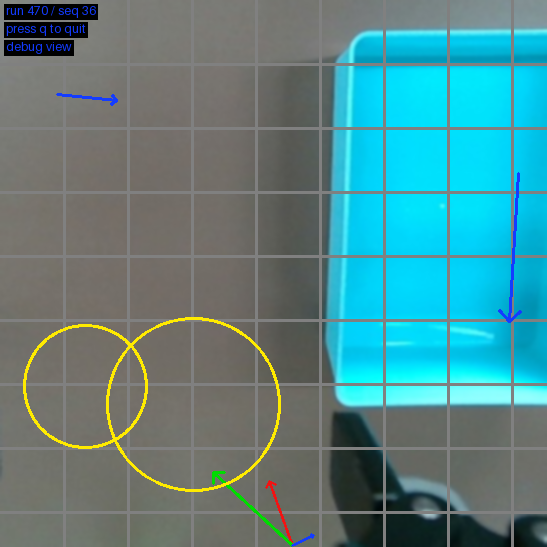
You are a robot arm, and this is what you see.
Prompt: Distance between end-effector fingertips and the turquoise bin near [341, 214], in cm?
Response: approximately 35.8 cm

